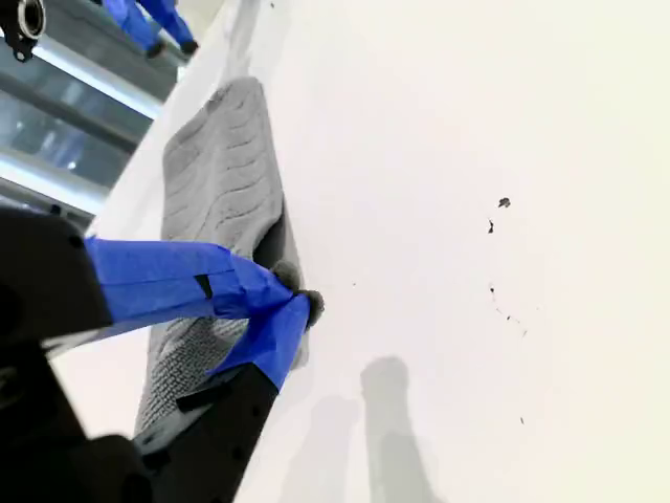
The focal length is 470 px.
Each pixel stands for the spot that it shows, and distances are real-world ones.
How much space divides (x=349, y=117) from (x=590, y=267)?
0.15 meters

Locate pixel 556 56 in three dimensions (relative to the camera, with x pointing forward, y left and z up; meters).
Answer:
(0.149, -0.068, 0.061)

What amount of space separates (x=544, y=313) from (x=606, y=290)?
0.01 meters

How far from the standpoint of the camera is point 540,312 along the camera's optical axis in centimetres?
12.0

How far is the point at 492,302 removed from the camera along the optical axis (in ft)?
0.43

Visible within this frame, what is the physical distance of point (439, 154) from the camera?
0.567ft

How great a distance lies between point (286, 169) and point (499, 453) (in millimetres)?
193

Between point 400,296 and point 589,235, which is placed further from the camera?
point 400,296

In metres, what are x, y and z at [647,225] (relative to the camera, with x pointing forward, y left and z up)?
(0.109, -0.071, 0.006)

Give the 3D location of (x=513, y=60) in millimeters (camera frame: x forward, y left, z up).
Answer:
(164, -60, 66)

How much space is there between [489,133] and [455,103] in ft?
0.09

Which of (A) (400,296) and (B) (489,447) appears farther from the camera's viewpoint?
(A) (400,296)

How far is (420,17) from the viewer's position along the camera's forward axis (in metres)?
0.22

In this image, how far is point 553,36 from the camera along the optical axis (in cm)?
15.4

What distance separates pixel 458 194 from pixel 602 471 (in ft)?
0.29

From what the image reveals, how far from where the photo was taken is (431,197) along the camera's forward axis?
0.17 metres

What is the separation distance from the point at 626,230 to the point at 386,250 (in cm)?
7.9

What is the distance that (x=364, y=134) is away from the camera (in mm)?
217

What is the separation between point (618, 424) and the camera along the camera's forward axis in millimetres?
98

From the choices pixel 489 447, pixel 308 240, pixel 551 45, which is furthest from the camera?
pixel 308 240

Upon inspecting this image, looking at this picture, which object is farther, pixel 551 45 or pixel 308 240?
pixel 308 240

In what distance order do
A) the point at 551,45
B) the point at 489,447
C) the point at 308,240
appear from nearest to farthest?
1. the point at 489,447
2. the point at 551,45
3. the point at 308,240

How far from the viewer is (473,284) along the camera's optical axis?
13.8cm
